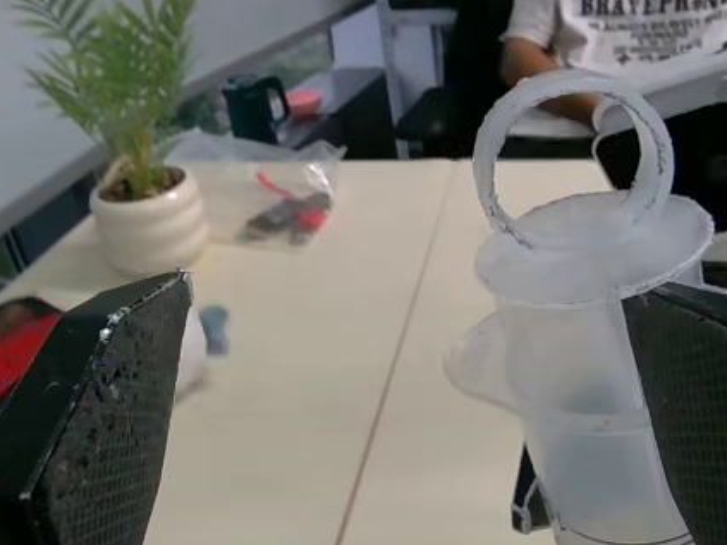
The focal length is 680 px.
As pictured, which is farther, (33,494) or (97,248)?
(97,248)

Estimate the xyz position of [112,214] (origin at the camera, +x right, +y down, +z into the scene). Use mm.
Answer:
(-214, -50, 571)

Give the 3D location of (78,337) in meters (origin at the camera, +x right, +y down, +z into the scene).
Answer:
(-0.031, 0.007, 0.072)

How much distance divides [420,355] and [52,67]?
346 millimetres

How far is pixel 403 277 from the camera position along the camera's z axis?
568mm

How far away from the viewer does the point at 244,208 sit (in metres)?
0.661

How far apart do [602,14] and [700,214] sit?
1164 mm

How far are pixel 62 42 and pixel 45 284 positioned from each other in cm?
22.2

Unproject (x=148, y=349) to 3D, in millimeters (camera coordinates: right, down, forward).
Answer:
(-27, 10, 83)

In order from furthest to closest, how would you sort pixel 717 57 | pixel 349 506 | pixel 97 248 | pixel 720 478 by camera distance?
pixel 97 248 > pixel 349 506 > pixel 717 57 > pixel 720 478

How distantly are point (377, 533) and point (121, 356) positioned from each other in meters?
0.315

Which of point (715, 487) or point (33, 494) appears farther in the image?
point (715, 487)

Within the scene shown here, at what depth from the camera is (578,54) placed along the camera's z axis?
1.180 m

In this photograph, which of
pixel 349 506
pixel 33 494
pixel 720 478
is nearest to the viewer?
pixel 33 494

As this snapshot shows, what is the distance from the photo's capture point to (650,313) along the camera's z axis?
94 millimetres

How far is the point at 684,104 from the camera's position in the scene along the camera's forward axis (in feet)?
0.556

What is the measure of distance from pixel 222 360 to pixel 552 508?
36.2 centimetres

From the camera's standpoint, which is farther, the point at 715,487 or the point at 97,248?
the point at 97,248

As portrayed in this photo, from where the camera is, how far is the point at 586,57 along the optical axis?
1171 mm

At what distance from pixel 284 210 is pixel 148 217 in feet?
0.455

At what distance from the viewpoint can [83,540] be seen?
0.065 metres

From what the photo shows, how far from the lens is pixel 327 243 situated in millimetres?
631

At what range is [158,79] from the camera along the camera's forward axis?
55.1 centimetres
